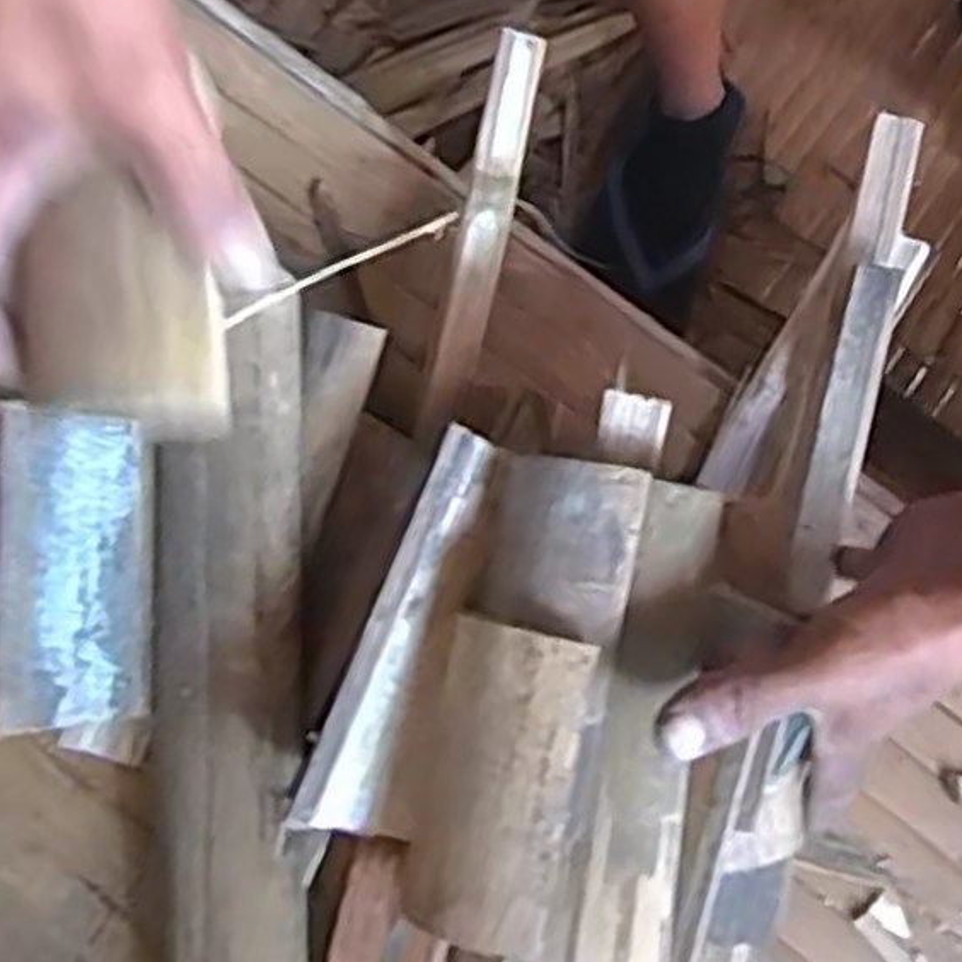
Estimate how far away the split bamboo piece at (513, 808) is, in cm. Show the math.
Edges: (526, 629), (466, 951)
Physical size ~ 11.1 cm
Size in the image = sqrt((526 - 466)**2 + (951 - 629)**2) = 328 px
Focal length ~ 1200 px
Depth = focal length * physical size / size in the image = 1200 * 11.1 / 328 = 40.6 cm
